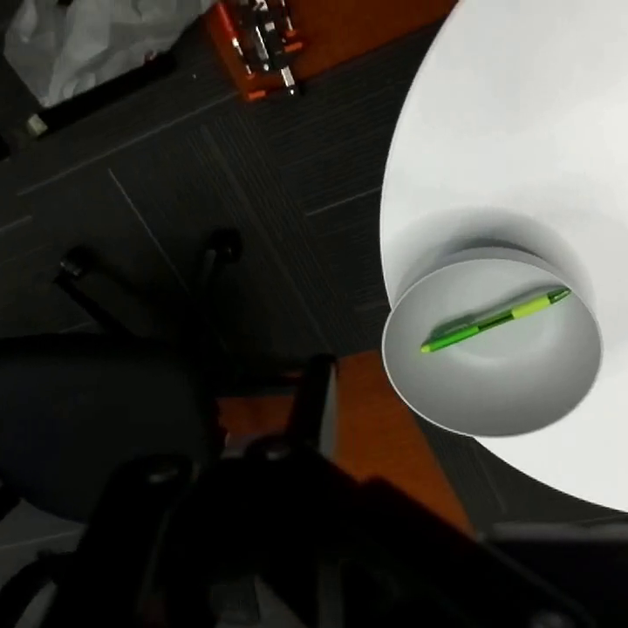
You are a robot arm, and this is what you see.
> If I'm looking through this camera, how far away is the bowl? Reply in plain English.
The depth of the bowl is 21.4 inches.
> Could you tell me the width of the bowl? Reply in plain English.
The bowl measures 6.6 inches across.
> If you stretched a string from the pen at (494, 321) straight to the bowl at (503, 403), how long would it be? Reply in plain English.
The distance of the pen from the bowl is about 2.8 inches.
